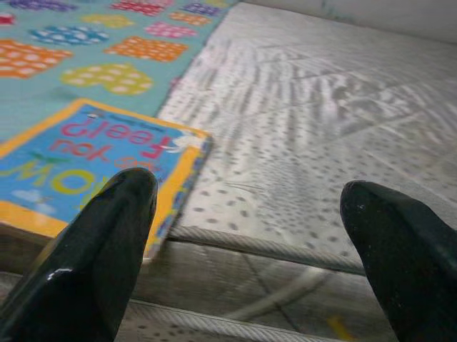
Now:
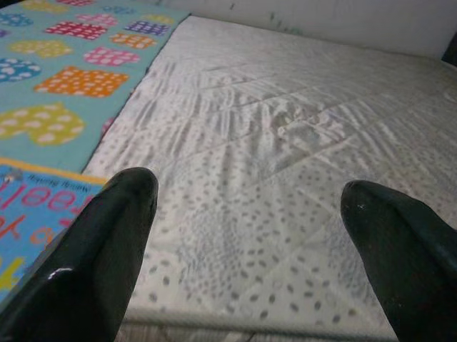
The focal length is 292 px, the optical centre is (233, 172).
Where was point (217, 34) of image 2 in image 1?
[268, 18]
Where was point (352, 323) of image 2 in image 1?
hidden
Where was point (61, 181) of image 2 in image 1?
[138, 122]
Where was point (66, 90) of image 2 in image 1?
[133, 54]
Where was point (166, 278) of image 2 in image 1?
[243, 211]
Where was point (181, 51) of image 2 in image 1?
[236, 30]
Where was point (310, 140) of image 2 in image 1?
[374, 113]
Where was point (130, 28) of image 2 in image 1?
[185, 9]
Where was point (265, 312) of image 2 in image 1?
[347, 253]
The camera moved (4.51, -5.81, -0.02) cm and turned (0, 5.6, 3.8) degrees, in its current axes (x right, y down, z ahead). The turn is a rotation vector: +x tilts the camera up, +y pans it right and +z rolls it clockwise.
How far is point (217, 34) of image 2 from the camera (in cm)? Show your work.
Match in image 1: (268, 18)
Lens distortion: small
With the camera's turn undone = (268, 18) rotated by (0, -5.6, -3.8) degrees = (229, 18)
Shift in y = 18 - 34 = -16 px
Pixels from centre = 18 - 172 = -154 px
Depth = (focal length * move down - pixels from centre * move ahead) / shift = (292 * (-5.81) - (-154) * (-0.02)) / (-16) = (-1696.52 - 3.08) / (-16) = -1699.6 / (-16) = 106.2 cm
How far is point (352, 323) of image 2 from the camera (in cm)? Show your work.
Match in image 1: hidden, so can't triangulate
Estimated depth: about 24.9 cm
